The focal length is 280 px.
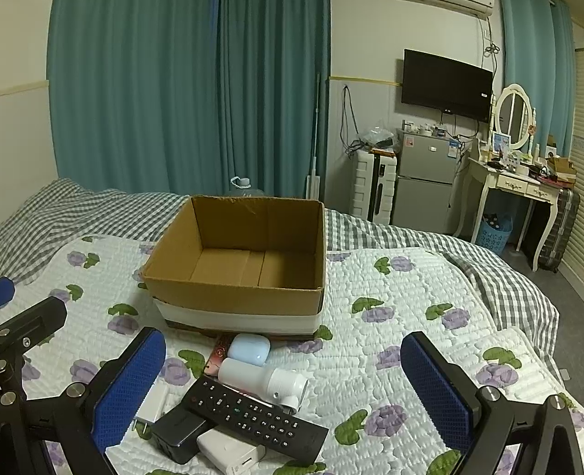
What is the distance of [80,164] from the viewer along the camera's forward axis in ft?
3.338

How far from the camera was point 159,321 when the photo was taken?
0.371m

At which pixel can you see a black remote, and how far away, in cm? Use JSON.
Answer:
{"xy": [257, 418], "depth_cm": 22.7}

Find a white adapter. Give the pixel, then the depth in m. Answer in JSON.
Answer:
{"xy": [230, 450], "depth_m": 0.204}

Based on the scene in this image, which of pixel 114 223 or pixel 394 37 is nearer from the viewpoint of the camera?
pixel 114 223

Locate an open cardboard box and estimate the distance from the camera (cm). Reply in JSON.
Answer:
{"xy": [239, 294], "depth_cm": 29.6}

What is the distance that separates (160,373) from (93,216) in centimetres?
49.8

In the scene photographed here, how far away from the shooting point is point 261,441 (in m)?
0.209

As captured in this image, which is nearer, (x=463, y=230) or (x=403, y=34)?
(x=403, y=34)

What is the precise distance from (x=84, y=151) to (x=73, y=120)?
0.567ft

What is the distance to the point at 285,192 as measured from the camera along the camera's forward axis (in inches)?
95.89

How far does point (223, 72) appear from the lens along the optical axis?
6.632 feet

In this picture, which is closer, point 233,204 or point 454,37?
point 233,204

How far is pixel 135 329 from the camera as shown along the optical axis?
1.134ft

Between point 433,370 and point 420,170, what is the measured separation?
1.854 m

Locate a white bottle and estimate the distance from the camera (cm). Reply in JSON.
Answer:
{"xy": [262, 379], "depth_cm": 27.1}

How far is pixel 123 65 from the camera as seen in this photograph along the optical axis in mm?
1090

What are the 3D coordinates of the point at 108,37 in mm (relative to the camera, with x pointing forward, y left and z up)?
(917, 903, 1015)

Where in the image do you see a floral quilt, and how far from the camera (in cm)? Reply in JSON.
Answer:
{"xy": [399, 331], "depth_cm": 34.9}

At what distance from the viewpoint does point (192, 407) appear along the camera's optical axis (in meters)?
0.235

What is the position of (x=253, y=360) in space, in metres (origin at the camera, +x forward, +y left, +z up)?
(0.308, 0.045, -0.144)

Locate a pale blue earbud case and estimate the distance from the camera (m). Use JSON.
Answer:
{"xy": [249, 349], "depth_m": 0.322}

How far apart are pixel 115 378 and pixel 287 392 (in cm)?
23.8
